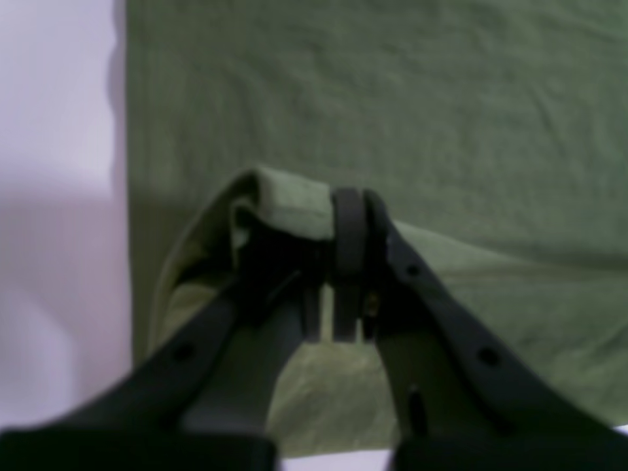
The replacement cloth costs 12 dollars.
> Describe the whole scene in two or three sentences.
A dark gripper reaches in from the bottom of the photo towards a piece of green fabric. The fabric is partly folded and raised near the fingertips, and it lies on a pale surface that shows at the left and along the bottom.
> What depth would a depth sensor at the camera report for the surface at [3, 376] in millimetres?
164 millimetres, roughly.
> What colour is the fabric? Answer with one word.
Green
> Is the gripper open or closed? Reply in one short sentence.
The gripper looks closed, with its fingertips together at the fabric.
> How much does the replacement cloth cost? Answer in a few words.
12 dollars
